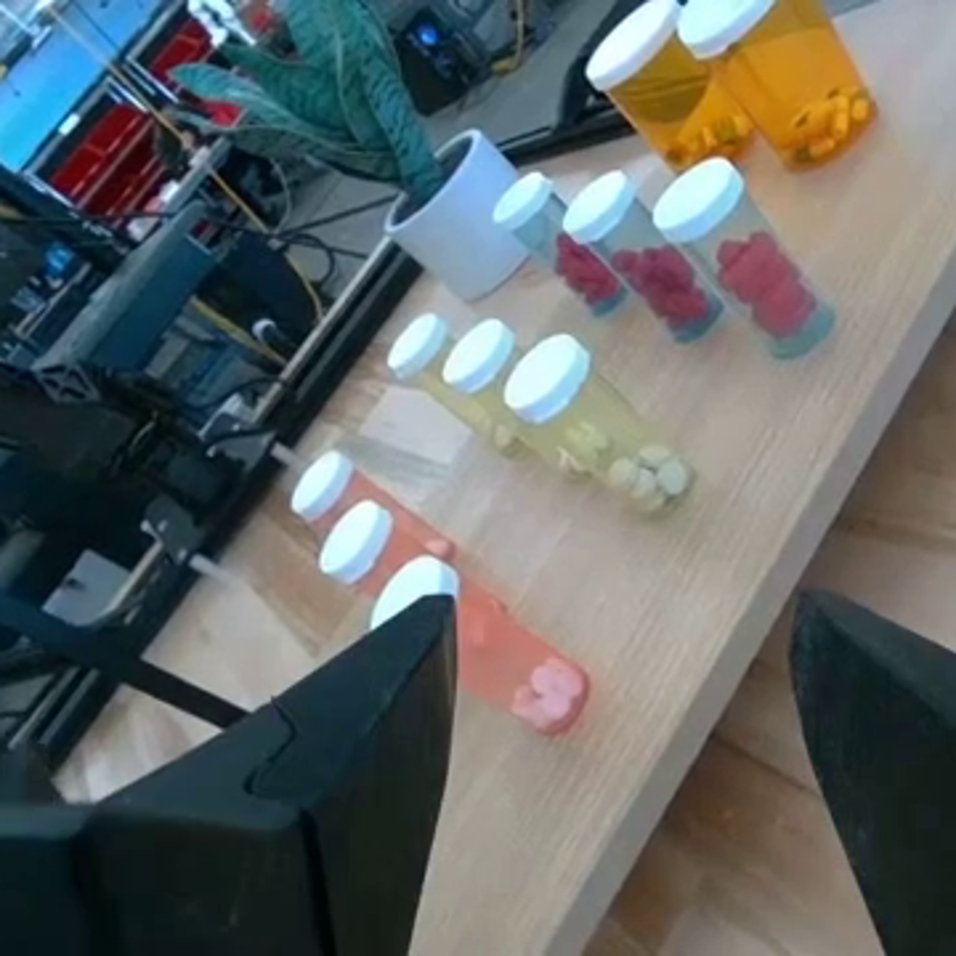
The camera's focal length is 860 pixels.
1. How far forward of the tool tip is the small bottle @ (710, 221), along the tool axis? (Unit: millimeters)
157 millimeters
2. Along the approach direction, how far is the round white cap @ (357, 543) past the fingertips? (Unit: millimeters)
145 millimeters
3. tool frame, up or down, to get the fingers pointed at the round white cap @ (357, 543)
down
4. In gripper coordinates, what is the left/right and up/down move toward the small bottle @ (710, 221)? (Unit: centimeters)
right: 3.6 centimeters, up: 4.0 centimeters
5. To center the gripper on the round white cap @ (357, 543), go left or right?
left
